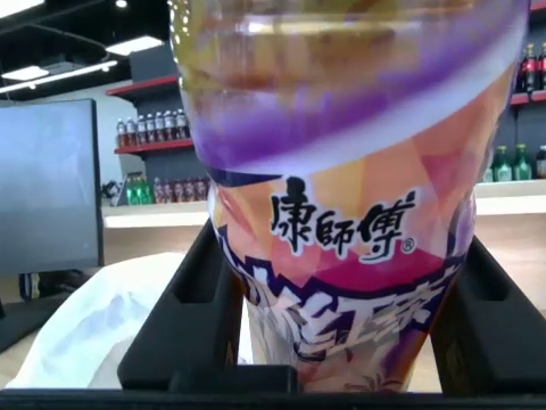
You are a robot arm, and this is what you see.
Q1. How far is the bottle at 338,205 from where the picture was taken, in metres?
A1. 0.065

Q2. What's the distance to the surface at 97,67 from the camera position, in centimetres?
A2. 430.2

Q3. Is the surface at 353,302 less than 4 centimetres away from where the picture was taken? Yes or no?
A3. No.

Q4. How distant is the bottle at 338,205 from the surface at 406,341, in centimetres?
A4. 4.3

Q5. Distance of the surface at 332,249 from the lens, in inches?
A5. 2.7

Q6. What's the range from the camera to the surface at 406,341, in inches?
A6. 3.3

